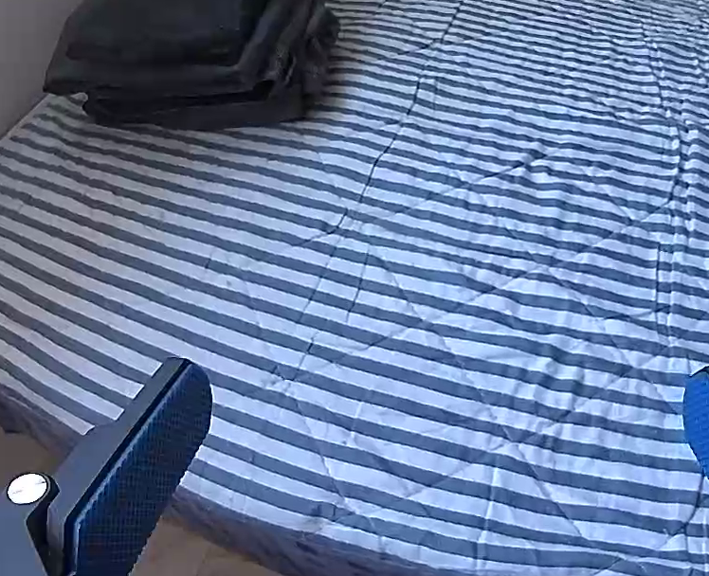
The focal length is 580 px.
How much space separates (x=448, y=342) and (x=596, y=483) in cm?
14.8

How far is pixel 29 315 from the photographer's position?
46.1 centimetres

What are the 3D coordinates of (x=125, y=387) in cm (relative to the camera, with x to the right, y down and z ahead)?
(-17.5, 8.0, 41.9)

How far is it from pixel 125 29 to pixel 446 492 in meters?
0.515

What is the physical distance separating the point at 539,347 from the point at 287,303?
194 millimetres

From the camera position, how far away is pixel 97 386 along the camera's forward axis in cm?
41.8

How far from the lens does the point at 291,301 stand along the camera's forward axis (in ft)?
1.499

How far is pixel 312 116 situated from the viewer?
0.605 m

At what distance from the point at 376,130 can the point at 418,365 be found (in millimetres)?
275

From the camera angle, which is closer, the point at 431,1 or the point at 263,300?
the point at 263,300

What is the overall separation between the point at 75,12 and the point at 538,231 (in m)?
0.561

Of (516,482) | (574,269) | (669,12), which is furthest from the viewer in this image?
(669,12)

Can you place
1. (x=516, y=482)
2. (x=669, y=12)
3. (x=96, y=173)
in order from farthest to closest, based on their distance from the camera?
(x=669, y=12)
(x=96, y=173)
(x=516, y=482)

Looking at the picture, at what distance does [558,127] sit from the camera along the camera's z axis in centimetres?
57.2

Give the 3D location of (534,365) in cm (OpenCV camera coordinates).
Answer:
(12.7, 5.8, 40.6)

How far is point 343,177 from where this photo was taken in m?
0.542

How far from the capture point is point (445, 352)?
0.420 meters

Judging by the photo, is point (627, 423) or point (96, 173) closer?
point (627, 423)

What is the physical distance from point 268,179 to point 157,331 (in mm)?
185

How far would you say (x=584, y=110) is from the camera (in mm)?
589

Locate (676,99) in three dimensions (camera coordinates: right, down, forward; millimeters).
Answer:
(387, -222, 603)

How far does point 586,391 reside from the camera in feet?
1.278

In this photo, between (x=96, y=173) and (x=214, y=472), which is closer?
(x=214, y=472)
